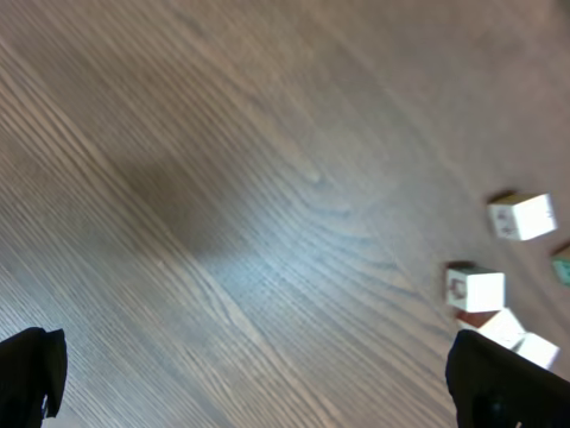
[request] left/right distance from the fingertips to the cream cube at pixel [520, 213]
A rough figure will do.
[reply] right by 23 centimetres
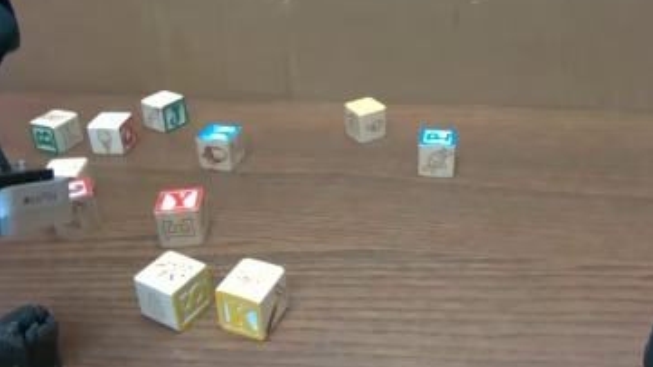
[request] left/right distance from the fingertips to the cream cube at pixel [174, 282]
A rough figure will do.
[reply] left by 11 centimetres
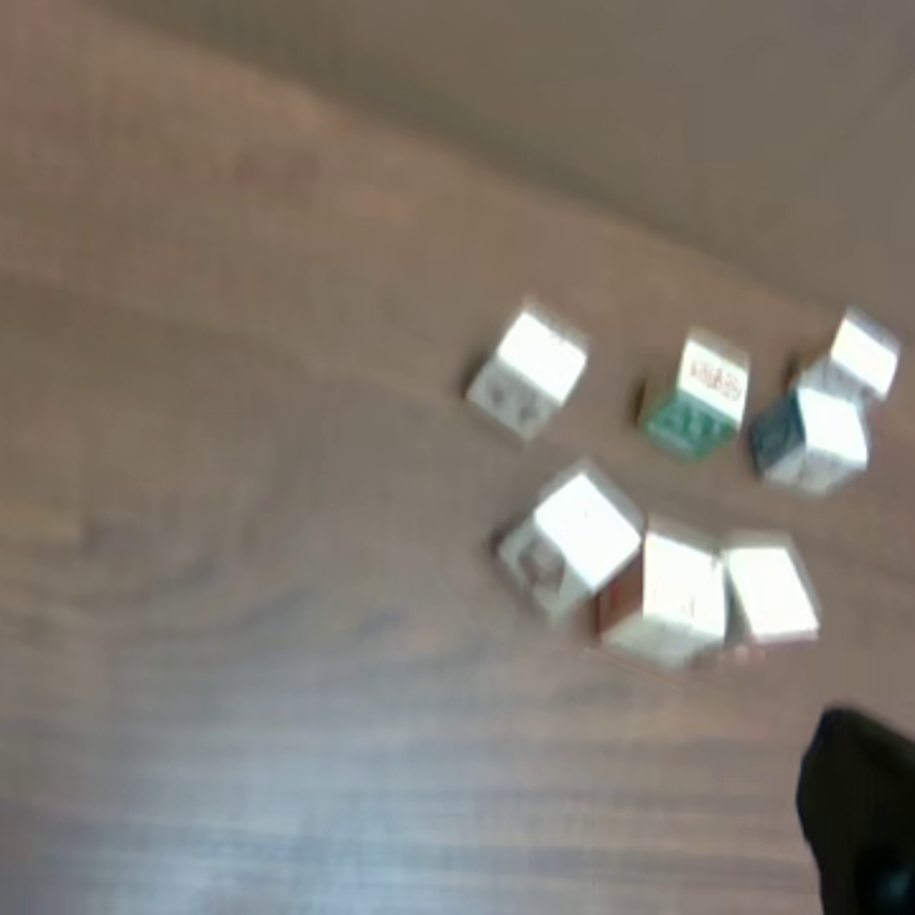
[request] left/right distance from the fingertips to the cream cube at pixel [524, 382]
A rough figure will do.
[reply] right by 6 centimetres
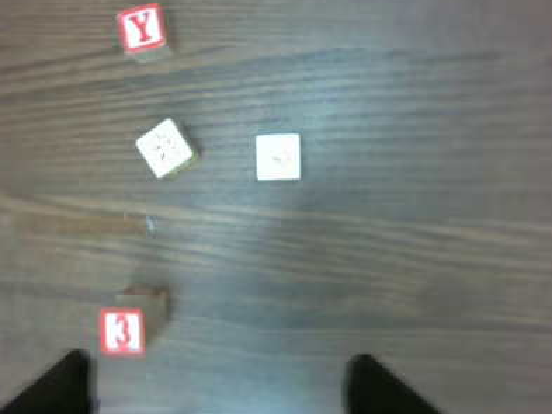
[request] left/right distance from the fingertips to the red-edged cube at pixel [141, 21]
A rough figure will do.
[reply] left by 6 centimetres
